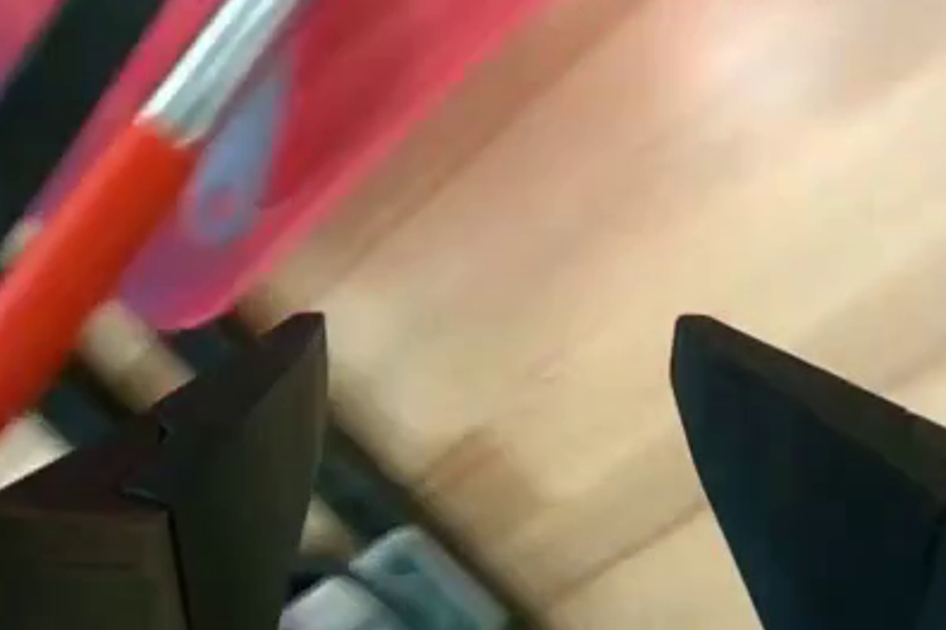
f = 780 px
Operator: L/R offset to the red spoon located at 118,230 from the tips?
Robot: 8.0 cm left
